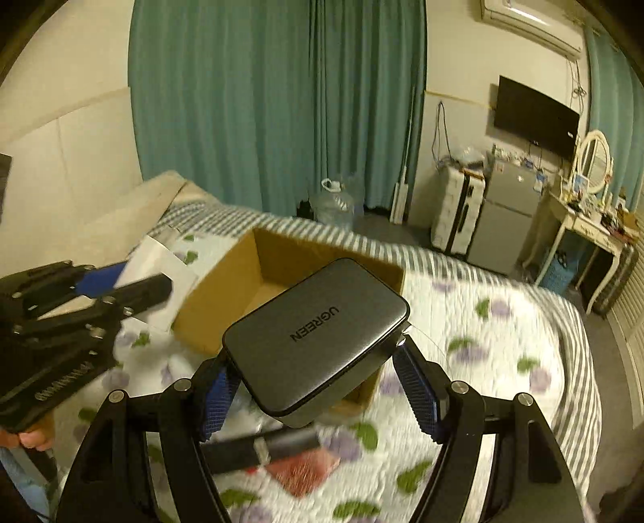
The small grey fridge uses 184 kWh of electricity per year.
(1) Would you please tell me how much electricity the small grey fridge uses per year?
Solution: The small grey fridge uses 184 kWh of electricity per year.
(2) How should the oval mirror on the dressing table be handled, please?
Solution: Gently, as the glass could break.
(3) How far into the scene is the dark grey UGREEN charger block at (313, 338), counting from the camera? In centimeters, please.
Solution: 8.3 centimetres
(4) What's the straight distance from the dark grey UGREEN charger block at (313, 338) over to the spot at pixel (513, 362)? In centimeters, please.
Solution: 32.4 centimetres
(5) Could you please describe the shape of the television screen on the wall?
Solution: The television screen is rectangular.
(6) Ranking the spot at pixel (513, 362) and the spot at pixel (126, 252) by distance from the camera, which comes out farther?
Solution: the spot at pixel (126, 252)
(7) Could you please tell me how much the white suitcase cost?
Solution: I'm sorry, but the photo can't tell me what the suitcase cost.
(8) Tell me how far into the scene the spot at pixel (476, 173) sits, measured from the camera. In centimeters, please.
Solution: 123.9 centimetres
